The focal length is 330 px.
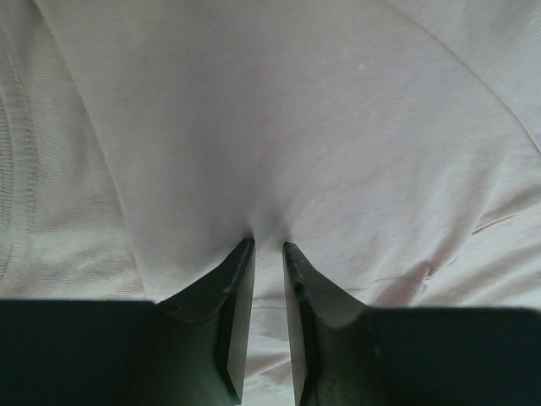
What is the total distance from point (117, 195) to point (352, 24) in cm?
9.9

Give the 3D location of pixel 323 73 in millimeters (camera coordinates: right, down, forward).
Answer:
(17, -45, 110)

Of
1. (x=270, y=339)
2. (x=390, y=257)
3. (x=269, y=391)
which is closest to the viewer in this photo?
(x=390, y=257)

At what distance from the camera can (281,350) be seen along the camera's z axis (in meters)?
0.22

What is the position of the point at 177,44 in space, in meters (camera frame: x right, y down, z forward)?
(-0.027, -0.046, 0.094)

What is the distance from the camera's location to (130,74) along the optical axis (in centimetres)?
9.6

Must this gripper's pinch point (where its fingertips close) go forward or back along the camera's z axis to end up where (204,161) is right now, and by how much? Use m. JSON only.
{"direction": "back", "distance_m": 0.029}

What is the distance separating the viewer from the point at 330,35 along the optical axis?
10.3cm

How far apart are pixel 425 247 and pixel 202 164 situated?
0.14m

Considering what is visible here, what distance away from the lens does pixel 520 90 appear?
13.5 cm

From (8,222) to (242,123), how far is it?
0.09 metres

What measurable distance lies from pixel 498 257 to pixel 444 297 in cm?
4.3

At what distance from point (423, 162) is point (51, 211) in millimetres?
151

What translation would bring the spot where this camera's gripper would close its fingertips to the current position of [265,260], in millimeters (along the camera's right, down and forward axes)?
(-1, 7, 11)

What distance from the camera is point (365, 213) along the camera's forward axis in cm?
15.7

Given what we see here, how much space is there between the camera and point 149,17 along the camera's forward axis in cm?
8.8

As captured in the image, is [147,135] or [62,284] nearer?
[147,135]

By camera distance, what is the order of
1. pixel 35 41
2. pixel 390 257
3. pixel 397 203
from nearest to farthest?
pixel 35 41 → pixel 397 203 → pixel 390 257

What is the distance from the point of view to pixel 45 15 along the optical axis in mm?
83

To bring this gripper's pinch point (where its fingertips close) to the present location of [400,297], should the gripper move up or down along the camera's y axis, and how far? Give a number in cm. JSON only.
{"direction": "down", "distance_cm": 4.0}

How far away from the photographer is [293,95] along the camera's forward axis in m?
0.11

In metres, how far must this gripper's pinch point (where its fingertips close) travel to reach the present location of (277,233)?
0.009

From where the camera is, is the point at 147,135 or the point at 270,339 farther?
the point at 270,339

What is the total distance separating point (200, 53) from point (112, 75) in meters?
0.03

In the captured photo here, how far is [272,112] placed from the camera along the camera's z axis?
11.4 centimetres

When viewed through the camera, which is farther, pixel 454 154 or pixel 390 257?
pixel 390 257

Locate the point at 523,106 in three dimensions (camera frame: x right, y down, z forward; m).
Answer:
(0.109, -0.043, 0.141)
